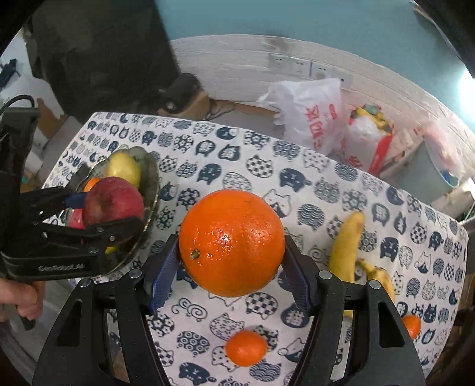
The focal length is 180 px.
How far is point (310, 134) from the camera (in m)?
0.580
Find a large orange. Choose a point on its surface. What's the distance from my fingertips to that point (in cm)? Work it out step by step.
Where the fingertips would meet: pixel (231, 242), depth ≈ 12.9 cm
Large orange: pixel (232, 242), depth ≈ 8.1 cm
Forward = object depth - fingertip depth = 8.1 - 12.9 = -4.8 cm
Right of the fingertips ≈ 0.0 cm
Down from the fingertips ≈ -1.4 cm
Straight-line distance = √(forward² + right² + down²) = √((-4.8)² + 0.0² + (-1.4)²) = 5.0 cm
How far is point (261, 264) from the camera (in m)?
0.083
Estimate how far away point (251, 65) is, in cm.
64.1
